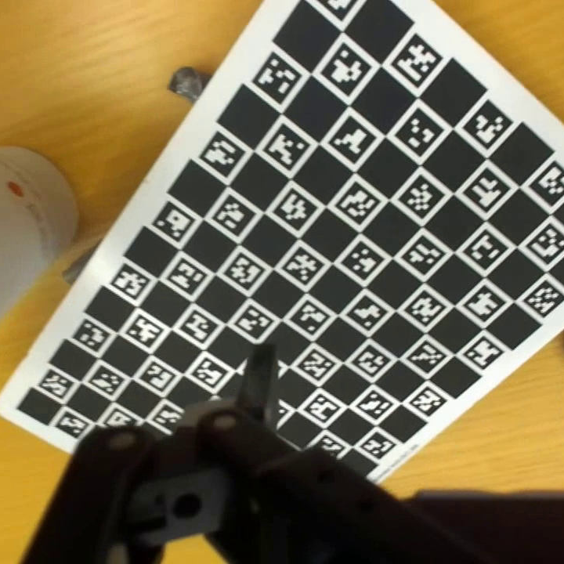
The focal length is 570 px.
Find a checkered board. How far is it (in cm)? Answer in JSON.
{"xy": [377, 222], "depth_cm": 26.0}
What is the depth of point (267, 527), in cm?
9.6
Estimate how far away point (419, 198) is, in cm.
25.4
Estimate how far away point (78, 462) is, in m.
0.101
